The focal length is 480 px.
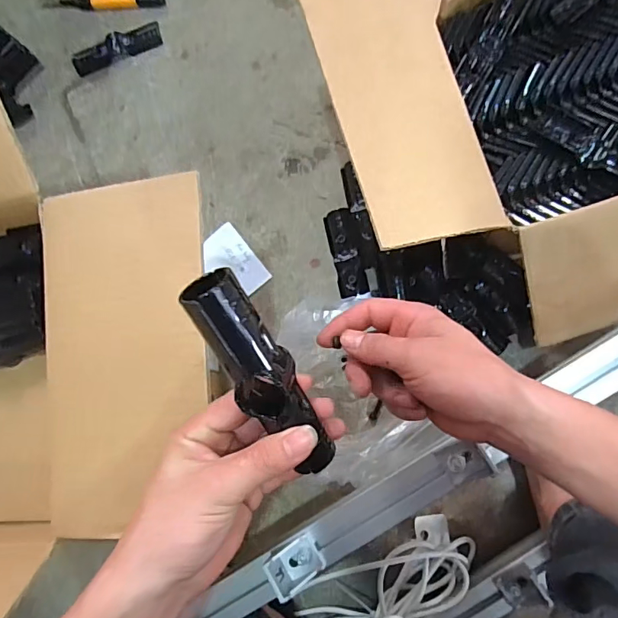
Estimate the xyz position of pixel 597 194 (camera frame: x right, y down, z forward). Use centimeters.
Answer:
(29.5, -11.5, 49.5)

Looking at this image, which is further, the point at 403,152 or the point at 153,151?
the point at 153,151

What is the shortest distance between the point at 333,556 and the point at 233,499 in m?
0.235

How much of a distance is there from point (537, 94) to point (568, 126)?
0.049m

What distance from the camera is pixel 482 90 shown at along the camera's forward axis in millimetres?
537

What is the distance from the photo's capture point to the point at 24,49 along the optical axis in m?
0.752

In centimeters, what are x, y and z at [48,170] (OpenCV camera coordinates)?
(-37.3, -19.5, 73.0)

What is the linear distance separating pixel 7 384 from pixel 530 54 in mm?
629

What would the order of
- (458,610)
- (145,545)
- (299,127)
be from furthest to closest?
(299,127) → (458,610) → (145,545)

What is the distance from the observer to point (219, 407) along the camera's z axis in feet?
0.960

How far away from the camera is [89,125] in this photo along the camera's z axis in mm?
722

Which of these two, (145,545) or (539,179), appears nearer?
(145,545)

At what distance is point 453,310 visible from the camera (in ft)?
1.793

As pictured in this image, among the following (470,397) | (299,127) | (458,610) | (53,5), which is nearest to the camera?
(470,397)

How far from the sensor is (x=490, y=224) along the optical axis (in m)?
0.438

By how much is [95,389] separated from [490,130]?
0.466 metres

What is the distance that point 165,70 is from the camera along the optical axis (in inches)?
27.88

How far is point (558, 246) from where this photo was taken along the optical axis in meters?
0.453

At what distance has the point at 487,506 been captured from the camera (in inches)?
21.37

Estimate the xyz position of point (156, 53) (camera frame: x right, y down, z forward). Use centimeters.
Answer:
(-21.0, -35.0, 71.6)

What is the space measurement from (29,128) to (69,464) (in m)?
0.583

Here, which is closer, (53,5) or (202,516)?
(202,516)

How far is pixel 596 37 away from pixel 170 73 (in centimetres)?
52.3
